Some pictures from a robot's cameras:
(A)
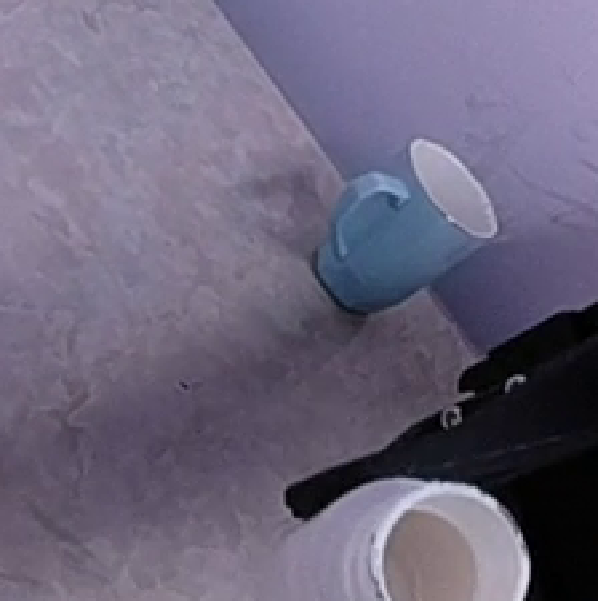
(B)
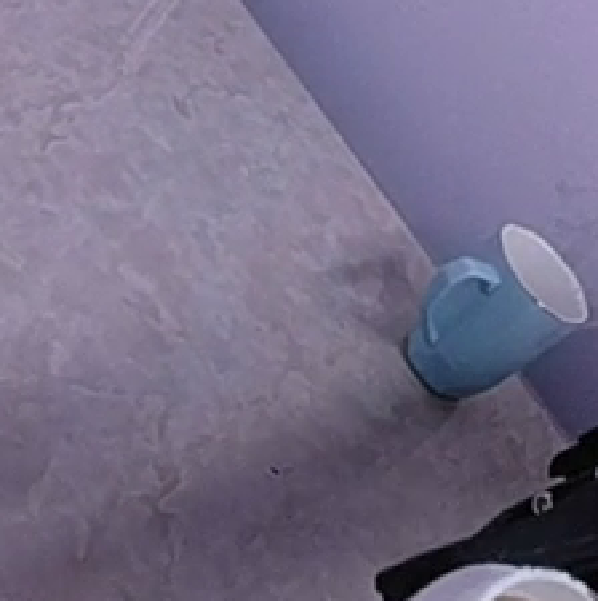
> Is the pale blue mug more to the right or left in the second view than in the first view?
right
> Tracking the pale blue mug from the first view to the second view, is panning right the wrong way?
no
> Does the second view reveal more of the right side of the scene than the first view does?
no
